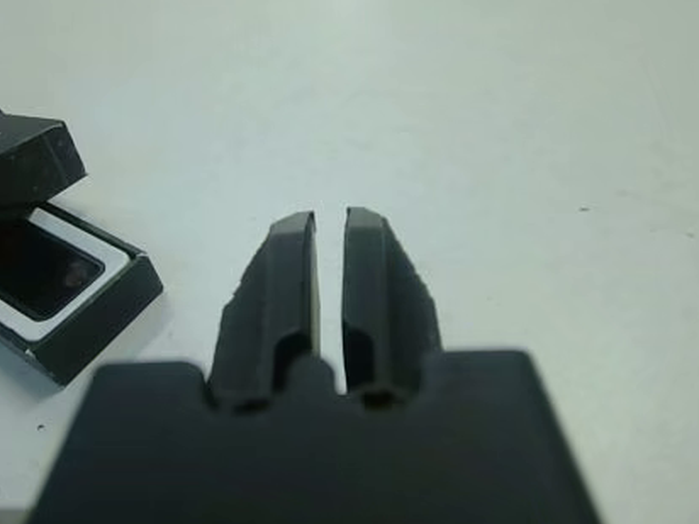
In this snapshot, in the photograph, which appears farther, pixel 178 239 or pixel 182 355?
pixel 178 239

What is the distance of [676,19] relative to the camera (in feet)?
1.053

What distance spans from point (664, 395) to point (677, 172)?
0.117m

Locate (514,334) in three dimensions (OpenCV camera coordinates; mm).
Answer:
(56, 25, 176)

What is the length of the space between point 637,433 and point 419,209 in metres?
0.112

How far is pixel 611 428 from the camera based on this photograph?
15.4 centimetres

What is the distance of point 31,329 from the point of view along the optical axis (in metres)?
0.161

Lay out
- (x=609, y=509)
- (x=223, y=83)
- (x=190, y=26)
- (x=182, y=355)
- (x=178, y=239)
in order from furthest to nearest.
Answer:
1. (x=190, y=26)
2. (x=223, y=83)
3. (x=178, y=239)
4. (x=182, y=355)
5. (x=609, y=509)

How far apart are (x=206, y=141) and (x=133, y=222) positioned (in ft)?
0.211

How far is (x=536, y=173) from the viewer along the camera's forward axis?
0.758 feet

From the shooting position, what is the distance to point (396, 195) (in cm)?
22.6

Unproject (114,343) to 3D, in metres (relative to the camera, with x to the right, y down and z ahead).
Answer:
(-0.086, 0.030, 0.181)

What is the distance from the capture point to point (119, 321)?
181mm

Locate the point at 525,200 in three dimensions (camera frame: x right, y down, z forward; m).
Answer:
(0.076, -0.026, 0.220)

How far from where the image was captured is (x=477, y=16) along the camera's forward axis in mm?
341

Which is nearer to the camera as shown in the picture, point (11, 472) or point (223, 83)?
point (11, 472)

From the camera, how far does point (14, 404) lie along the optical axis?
16.6 cm

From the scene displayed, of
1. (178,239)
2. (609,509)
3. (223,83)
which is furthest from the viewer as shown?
(223,83)

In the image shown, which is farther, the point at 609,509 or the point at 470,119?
the point at 470,119

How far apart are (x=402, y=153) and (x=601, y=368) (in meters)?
0.130

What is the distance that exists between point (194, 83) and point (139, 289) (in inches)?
6.74

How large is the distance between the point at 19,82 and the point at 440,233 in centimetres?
29.8

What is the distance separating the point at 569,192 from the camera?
222 millimetres
